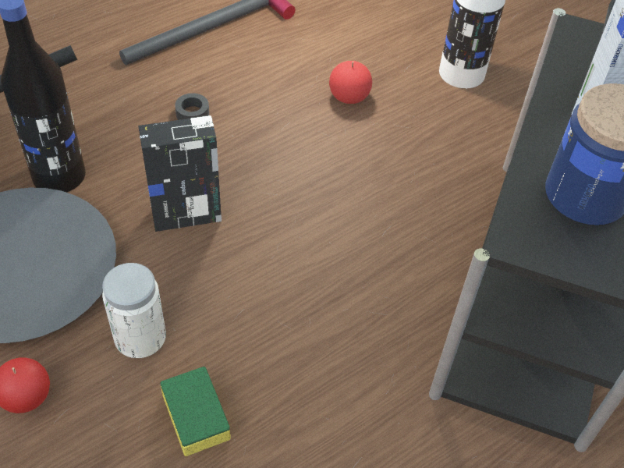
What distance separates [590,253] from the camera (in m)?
0.827

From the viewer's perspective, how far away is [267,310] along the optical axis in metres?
1.109

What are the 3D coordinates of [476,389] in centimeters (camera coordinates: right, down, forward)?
(20.0, 18.9, 103.7)

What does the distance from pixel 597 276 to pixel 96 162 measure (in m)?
0.751

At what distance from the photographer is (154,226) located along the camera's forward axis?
1171 millimetres

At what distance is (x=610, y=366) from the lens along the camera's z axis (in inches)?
35.72

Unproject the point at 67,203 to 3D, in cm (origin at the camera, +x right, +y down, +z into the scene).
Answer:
(-33.9, -4.2, 118.5)

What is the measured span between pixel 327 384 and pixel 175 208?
317 mm

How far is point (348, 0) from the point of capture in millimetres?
1520

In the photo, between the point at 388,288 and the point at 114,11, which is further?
the point at 114,11

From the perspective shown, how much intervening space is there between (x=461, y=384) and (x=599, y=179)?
0.350 m

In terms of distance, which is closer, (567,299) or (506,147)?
(567,299)

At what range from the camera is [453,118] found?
4.417 feet

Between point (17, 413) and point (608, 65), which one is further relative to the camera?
point (17, 413)

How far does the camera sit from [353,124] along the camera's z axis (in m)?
1.328

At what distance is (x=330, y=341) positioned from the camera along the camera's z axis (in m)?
1.085

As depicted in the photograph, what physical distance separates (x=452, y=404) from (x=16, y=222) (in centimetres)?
63.1
